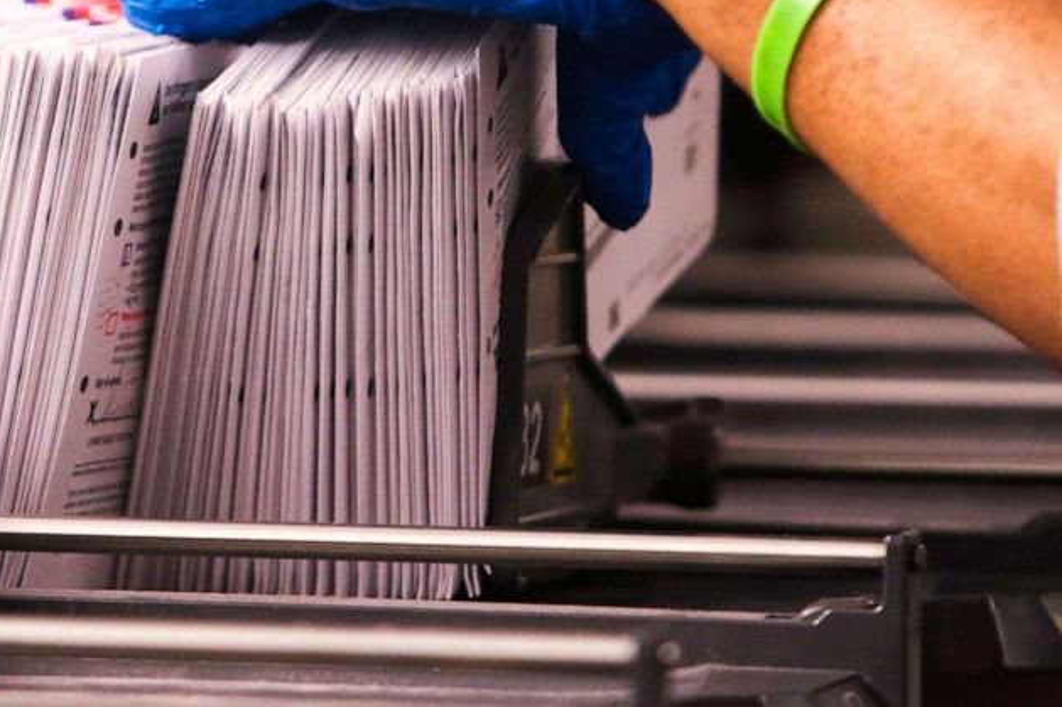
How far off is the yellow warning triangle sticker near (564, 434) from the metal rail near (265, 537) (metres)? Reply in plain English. Going straight from the metal rail near (265, 537) to the yellow warning triangle sticker near (564, 434) covers 0.175 m.
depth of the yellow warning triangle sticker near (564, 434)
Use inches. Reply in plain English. Along the camera's viewing axis, the yellow warning triangle sticker near (564, 434) is 32.1 in out.
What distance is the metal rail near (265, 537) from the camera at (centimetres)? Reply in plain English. The camera sees the metal rail near (265, 537) at a depth of 66.2 cm.
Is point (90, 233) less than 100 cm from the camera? Yes.
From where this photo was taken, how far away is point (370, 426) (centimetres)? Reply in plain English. Seen from the camera, point (370, 426) lies at a depth of 73.4 cm.
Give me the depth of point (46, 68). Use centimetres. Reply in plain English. Looking through the camera, point (46, 68) is about 72.2 cm away.
